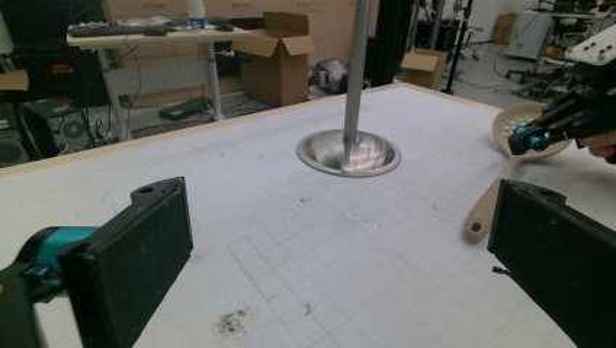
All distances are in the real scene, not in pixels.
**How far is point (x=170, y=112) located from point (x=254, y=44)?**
Measured point to point, point (x=170, y=112) and point (x=254, y=44) are 77.6 cm apart.

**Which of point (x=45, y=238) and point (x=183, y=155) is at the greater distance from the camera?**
Of point (x=45, y=238) and point (x=183, y=155), the one with the larger depth is point (x=183, y=155).

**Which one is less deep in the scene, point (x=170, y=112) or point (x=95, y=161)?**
Checking point (x=170, y=112) against point (x=95, y=161), the one with less depth is point (x=95, y=161).

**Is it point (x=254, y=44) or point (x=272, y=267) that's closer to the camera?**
Between point (x=272, y=267) and point (x=254, y=44), the nearer to the camera turns out to be point (x=272, y=267).

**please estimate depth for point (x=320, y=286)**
The distance from the camera to point (x=320, y=286) is 25.5 cm.

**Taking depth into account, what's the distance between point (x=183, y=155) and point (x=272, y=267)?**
Going straight from point (x=183, y=155) to point (x=272, y=267) covers 24.6 cm.

